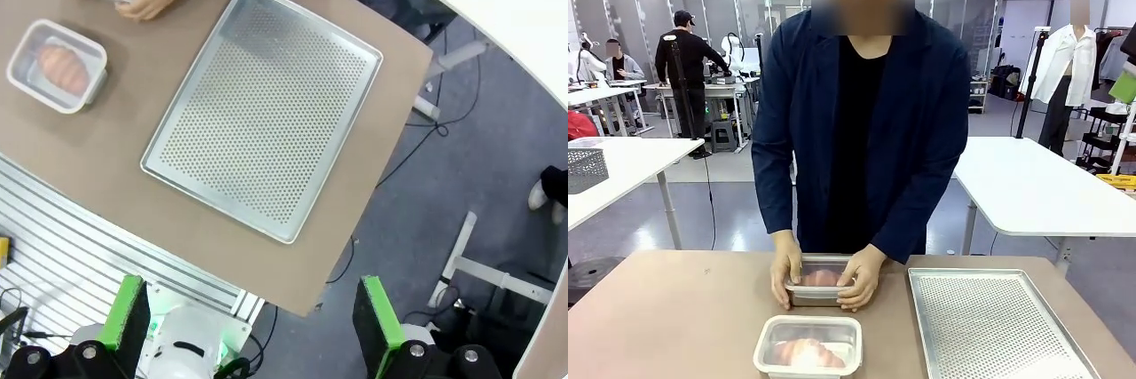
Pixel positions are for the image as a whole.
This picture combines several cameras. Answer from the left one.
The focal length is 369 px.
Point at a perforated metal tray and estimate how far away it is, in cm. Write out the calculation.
Location: (265, 107)
Endpoints: (189, 71), (340, 150)
Size in the image = sqrt((340 - 189)^2 + (150 - 71)^2) = 170 px
Physical size: about 30.9 cm
Depth = focal length * physical size / size in the image = 369 * 30.9 / 170 = 67.1 cm
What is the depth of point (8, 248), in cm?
75.4
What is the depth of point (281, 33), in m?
0.650
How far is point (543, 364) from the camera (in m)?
0.845
